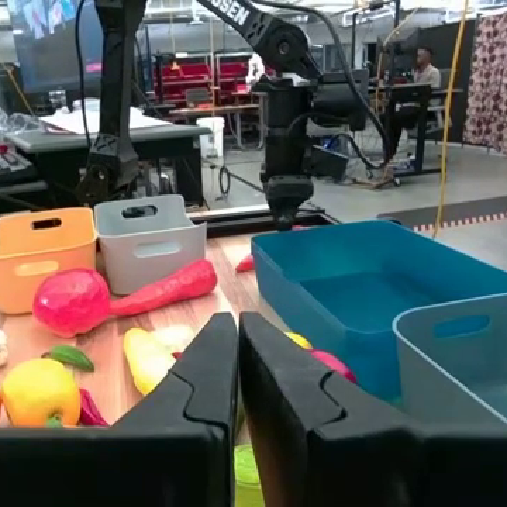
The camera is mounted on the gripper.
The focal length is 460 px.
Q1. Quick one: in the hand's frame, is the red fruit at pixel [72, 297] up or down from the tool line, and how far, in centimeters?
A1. down 15.0 cm

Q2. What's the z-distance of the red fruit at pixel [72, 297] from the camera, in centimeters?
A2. 47.2 cm

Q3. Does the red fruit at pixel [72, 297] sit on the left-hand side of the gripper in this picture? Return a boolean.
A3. true

